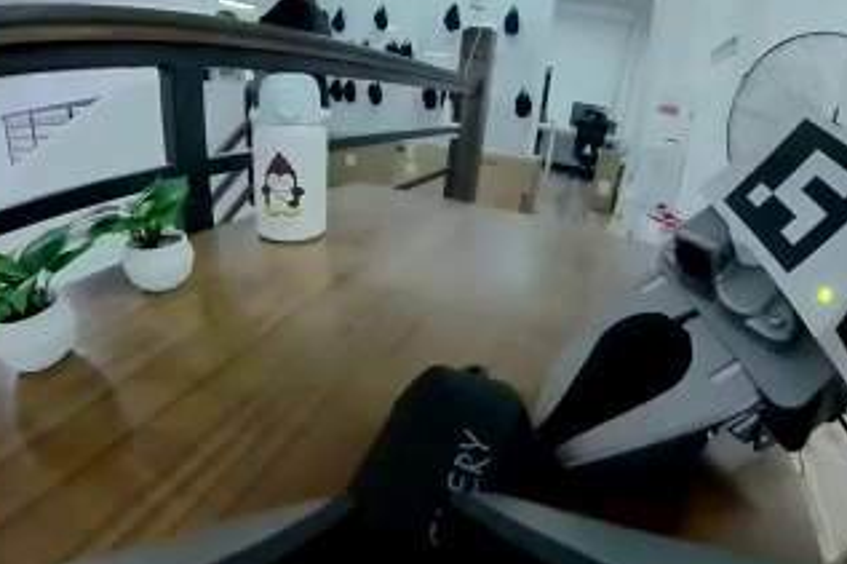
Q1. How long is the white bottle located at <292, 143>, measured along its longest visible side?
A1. 17.8 cm

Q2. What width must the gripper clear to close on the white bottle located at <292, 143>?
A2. 7.7 cm

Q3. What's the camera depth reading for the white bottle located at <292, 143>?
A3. 39.6 cm

